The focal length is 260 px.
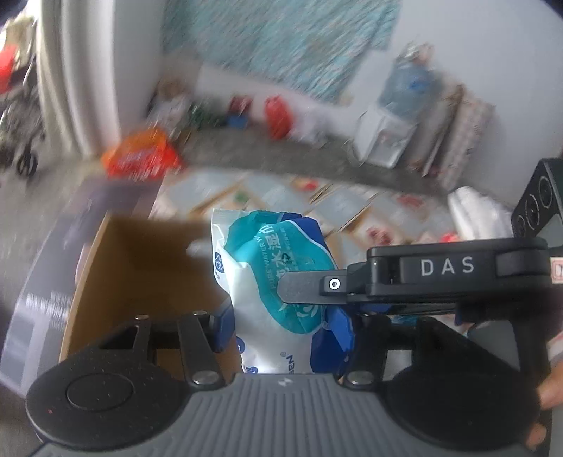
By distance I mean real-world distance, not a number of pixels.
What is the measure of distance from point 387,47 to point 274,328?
5.925ft

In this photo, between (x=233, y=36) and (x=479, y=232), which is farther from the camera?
(x=233, y=36)

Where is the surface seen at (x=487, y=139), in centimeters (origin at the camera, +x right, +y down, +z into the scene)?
(164.6, -79.0, 155.9)

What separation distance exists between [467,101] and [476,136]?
0.263 meters

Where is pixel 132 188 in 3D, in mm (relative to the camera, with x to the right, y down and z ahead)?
(-352, -110, 527)

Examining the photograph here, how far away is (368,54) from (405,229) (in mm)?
1394

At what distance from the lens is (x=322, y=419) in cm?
4.6

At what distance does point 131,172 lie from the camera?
1.104 meters

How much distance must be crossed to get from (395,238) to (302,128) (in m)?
1.295

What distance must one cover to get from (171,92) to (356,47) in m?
1.213

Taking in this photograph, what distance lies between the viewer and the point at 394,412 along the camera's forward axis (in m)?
0.045

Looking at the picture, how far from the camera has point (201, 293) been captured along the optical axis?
1.166 feet

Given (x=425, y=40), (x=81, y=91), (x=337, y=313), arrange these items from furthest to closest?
(x=425, y=40) → (x=81, y=91) → (x=337, y=313)

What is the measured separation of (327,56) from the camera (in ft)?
4.452

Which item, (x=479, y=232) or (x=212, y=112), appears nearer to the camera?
(x=479, y=232)

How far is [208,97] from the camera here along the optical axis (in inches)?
61.27

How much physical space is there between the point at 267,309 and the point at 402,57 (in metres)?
1.764

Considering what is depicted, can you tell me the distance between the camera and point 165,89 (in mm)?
1379

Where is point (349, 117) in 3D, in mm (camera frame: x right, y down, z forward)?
(460, -835, 1684)

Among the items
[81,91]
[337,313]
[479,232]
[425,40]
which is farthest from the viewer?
[425,40]

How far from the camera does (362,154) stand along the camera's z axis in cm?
168.0

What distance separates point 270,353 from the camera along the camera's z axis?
5.29 inches
